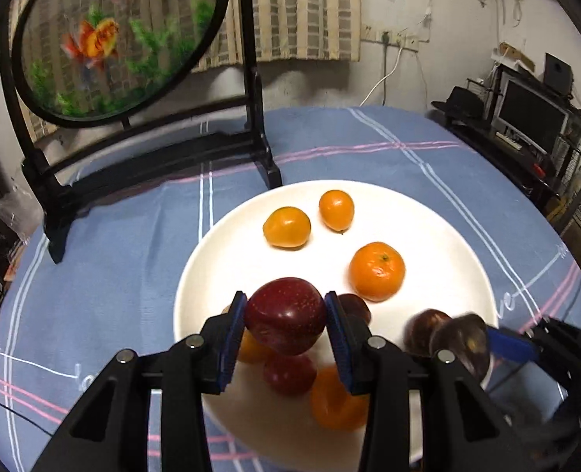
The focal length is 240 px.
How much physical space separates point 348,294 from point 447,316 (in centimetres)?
8.2

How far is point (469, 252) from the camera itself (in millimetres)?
179

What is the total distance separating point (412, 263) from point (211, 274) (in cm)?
18.0

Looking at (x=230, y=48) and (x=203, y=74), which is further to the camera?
(x=203, y=74)

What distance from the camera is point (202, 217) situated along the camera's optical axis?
0.869 ft

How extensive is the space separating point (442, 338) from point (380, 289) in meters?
0.066

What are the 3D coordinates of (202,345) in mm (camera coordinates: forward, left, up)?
(74, 31, -39)

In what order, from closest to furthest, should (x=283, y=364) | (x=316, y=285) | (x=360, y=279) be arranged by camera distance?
(x=283, y=364) → (x=360, y=279) → (x=316, y=285)

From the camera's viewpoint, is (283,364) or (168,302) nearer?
(283,364)

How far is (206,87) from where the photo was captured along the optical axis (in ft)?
2.442

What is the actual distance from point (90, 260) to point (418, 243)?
1.212 ft

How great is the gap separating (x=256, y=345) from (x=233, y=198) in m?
0.196

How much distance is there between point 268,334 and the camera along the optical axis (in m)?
0.100

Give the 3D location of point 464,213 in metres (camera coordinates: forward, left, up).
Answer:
(0.247, -0.223, 0.029)

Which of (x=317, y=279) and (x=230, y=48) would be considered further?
(x=230, y=48)

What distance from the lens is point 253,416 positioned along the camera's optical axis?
11.5 centimetres

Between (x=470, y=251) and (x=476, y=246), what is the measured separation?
5.6 cm

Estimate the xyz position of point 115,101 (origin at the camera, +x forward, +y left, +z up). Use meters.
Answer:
(0.199, 0.213, 0.165)

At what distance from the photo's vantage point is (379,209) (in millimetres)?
238

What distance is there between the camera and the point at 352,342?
0.080 meters

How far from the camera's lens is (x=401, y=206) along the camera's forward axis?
0.230m

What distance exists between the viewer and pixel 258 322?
0.102 metres

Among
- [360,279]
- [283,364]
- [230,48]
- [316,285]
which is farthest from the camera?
[230,48]
